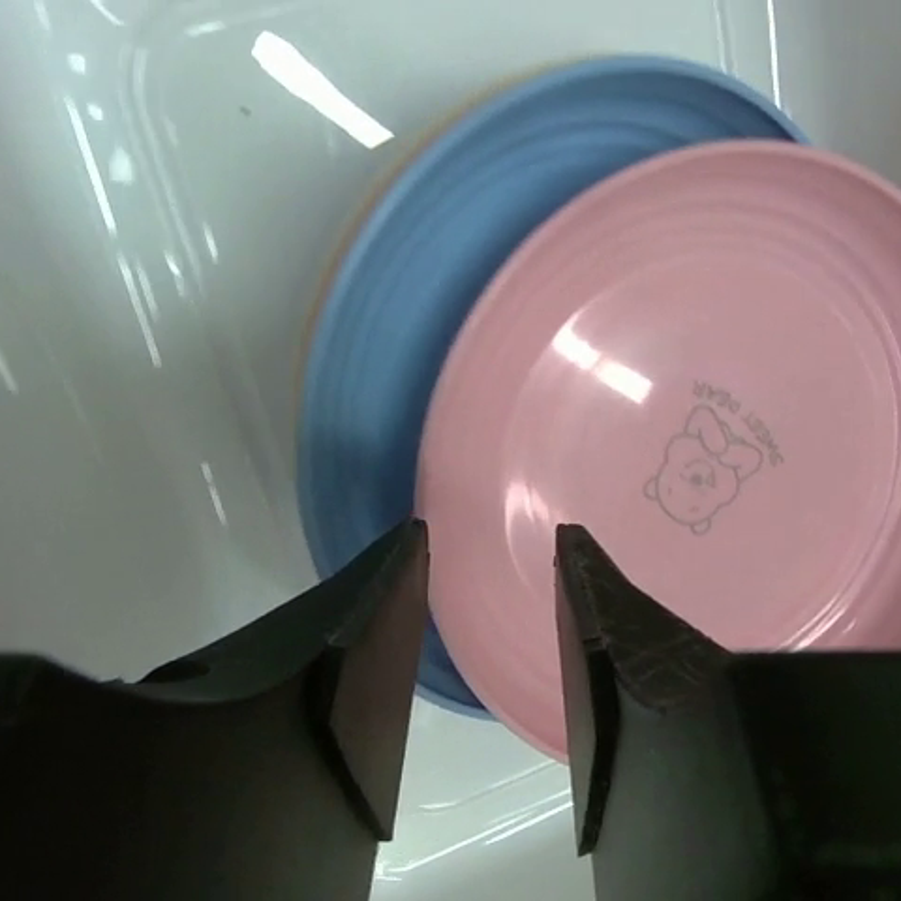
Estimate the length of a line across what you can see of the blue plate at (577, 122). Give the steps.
True size ≈ 14.0 cm
Edges: (299, 442), (697, 65)
Apparent size = sqrt((697 - 299)^2 + (442 - 65)^2) = 548 px
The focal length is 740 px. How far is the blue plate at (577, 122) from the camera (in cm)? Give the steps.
Distance = focal length * true size / apparent size = 740 * 14.0 / 548 = 18.9 cm
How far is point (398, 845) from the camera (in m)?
0.311
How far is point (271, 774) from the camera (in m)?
0.069
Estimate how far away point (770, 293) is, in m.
0.221
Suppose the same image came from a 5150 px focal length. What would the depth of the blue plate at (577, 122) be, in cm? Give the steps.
Distance = focal length * true size / apparent size = 5150 * 14.0 / 548 = 131.6 cm
